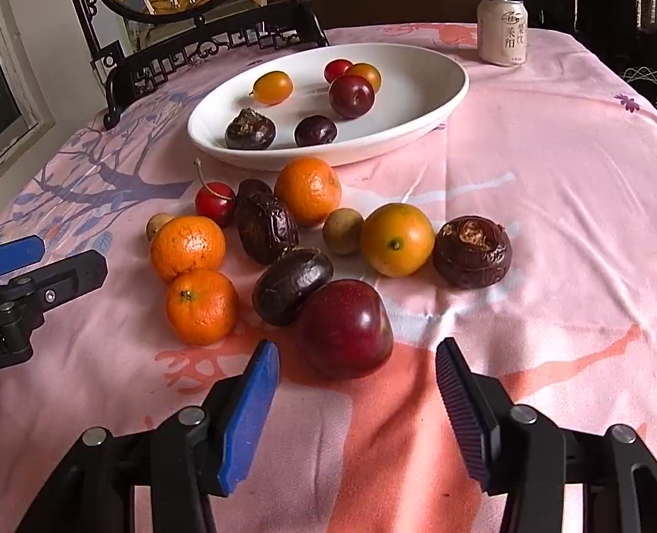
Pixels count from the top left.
Looking at this photo, is the surface at column 142, row 456 or the surface at column 139, row 427 farther from where the picture was taken?
1. the surface at column 142, row 456
2. the surface at column 139, row 427
2
I'd like to know the distance between the surface at column 426, row 312 and the drink can at pixel column 503, row 30.
1. 372 millimeters
2. 174 millimeters
1
I want to know how far the drink can at pixel column 503, row 30 is from the camera.
1. 109 millimeters
2. 64 millimeters
3. 186 millimeters
4. 316 millimeters
4
Estimate how far from the lens the tabletop at pixel column 596, row 225 is.
1. 168 millimeters
2. 253 millimeters
1
From the camera, how far is the surface at column 432, row 170?
1. 818 millimeters
2. 229 millimeters
3. 121 millimeters
4. 433 millimeters
2
Need depth of the surface at column 452, row 71 from the camera.
1. 187 millimeters
2. 279 millimeters
3. 415 millimeters
4. 617 millimeters
2
